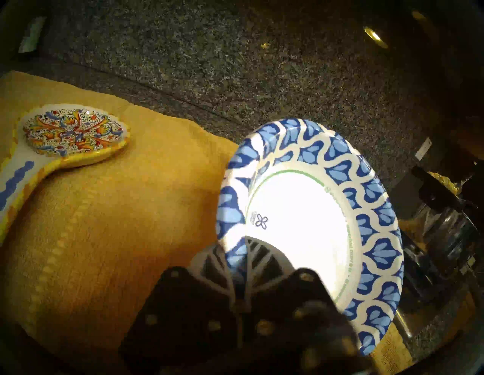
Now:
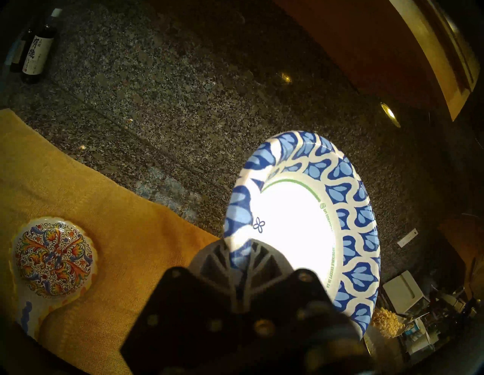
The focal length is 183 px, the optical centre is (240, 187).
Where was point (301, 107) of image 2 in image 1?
[293, 17]
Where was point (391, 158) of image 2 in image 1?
[389, 61]
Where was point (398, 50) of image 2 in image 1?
out of view
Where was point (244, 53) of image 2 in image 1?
out of view
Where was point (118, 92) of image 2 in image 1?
[113, 42]
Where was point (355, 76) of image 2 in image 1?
out of view
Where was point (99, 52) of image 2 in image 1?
[90, 13]
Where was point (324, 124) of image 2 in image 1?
[319, 30]
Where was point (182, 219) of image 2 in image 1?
[206, 131]
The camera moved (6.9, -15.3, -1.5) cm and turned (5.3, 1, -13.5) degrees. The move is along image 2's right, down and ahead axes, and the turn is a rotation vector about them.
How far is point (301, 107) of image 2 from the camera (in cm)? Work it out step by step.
In image 1: (293, 17)
Lens distortion: too large to triangulate
Estimated depth: about 45.0 cm
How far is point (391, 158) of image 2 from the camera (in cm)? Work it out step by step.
In image 1: (389, 61)
Lens distortion: too large to triangulate
Estimated depth: about 53.5 cm
